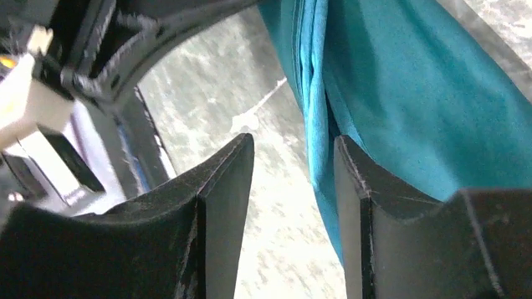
**Which direction and how far sideways to align the fingertips with the cloth near (398,82)? Report lengths in centimetres. Positive means right.**
5.3

**Would the hand remain short of the cloth near (398,82) following a 12 centimeters forward move along its axis? (Y/N)**
N

